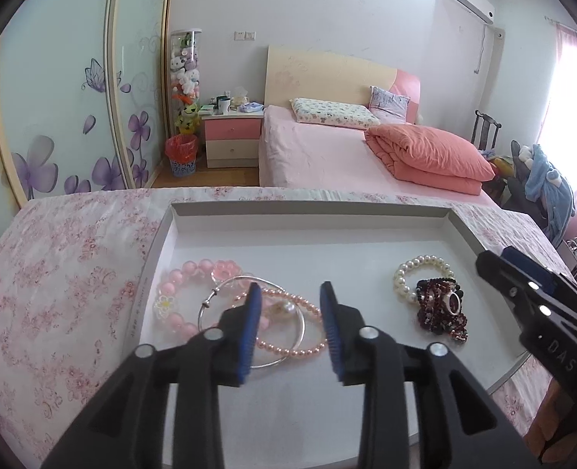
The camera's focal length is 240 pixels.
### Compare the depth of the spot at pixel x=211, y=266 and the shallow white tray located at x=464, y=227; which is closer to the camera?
Closer: the spot at pixel x=211, y=266

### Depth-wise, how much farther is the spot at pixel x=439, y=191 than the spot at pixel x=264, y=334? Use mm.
by 888 mm

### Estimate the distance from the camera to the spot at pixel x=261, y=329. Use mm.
151 mm.

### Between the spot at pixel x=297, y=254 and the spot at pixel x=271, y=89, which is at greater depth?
Farther: the spot at pixel x=271, y=89

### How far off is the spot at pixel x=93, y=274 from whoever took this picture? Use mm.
165 mm.

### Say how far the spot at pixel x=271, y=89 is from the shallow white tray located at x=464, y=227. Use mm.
I'd say 1904 mm.

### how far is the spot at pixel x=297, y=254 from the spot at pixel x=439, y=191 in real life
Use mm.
Just about 1169 mm.

